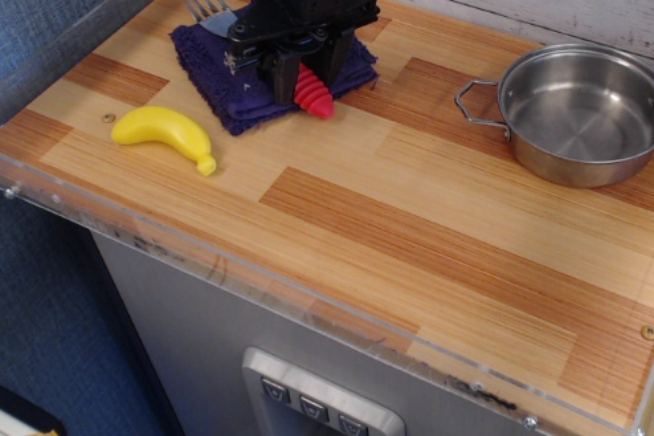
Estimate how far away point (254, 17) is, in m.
0.433
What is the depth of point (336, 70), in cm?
49.3
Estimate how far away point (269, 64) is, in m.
0.453
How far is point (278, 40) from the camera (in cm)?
44.3
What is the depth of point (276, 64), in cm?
44.7
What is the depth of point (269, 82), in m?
0.483
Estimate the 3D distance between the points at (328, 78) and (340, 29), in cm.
3.8
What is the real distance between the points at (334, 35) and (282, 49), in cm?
3.8
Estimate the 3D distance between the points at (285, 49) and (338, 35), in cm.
3.7
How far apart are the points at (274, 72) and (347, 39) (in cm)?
4.9
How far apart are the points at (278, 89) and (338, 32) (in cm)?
4.8
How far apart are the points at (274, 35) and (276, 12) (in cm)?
1.6
